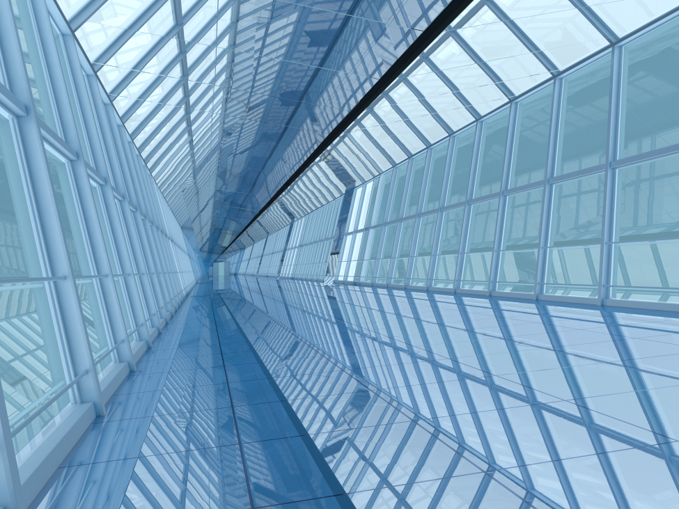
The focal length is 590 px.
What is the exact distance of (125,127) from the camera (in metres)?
14.5

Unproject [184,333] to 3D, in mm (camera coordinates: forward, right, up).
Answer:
(10128, -2442, -1170)

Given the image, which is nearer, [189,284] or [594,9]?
[594,9]

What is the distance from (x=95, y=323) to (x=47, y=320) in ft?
12.0

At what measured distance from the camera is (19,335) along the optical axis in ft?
62.7

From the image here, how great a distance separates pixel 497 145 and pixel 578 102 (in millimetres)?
9079

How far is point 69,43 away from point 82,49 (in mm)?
747

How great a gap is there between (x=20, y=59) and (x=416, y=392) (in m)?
3.97

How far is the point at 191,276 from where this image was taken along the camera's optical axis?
24.8 meters

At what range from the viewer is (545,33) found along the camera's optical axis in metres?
8.19

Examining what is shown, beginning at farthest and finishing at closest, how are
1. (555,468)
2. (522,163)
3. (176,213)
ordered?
(522,163)
(176,213)
(555,468)

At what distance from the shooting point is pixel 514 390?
4544 millimetres

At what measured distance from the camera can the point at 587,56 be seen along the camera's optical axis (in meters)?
10.9

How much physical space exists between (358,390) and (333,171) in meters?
15.6

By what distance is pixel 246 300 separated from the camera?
62.5ft

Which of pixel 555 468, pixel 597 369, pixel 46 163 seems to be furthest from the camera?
pixel 597 369

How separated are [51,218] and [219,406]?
1862 mm

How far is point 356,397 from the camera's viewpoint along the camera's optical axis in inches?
184

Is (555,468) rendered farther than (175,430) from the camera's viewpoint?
No

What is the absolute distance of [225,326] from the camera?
36.0 ft

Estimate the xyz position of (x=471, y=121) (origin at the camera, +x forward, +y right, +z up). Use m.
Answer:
(16.13, 3.68, 3.57)

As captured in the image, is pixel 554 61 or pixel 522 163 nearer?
pixel 554 61

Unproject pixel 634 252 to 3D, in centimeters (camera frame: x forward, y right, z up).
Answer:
(4172, 2003, 19)
